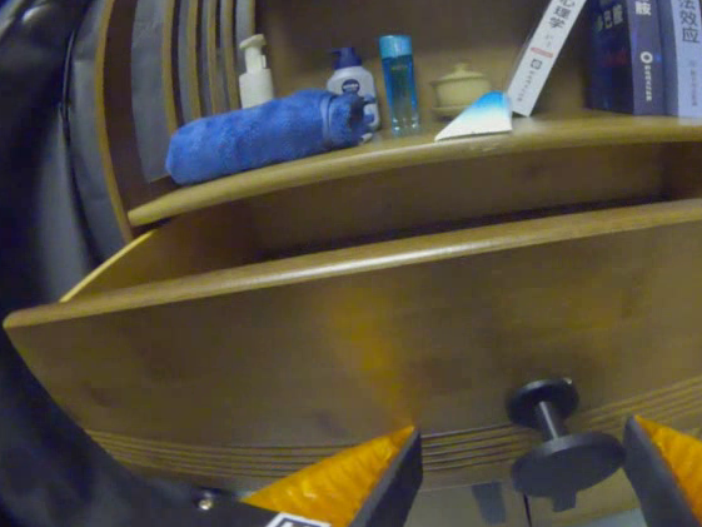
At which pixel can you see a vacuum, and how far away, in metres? not in the image
Check whether the camera can see a small pale lidded pot. Return a boolean. true
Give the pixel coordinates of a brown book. not visible
How much distance lies between the surface at (653, 518) and the surface at (264, 112), point to point (metres)? A rough figure will do. approx. 0.36 m
whether the surface at (696, 274) is farther from the viewer than the white book seen at (556, 35)
Return a boolean. false
